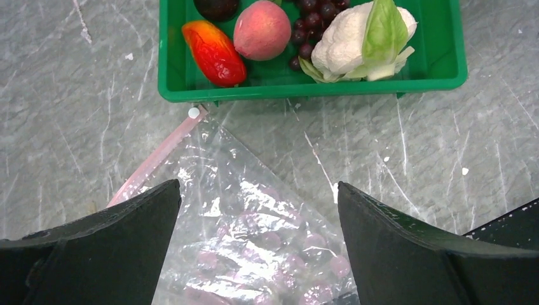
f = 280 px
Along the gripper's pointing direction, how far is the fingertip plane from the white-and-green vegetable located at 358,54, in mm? It's 182 millimeters.
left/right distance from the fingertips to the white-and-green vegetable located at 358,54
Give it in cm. 9.8 centimeters to the right, approximately.
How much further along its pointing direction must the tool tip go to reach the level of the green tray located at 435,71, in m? Around 0.235 meters forward.
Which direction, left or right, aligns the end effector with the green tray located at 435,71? Right, as far as I can tell.
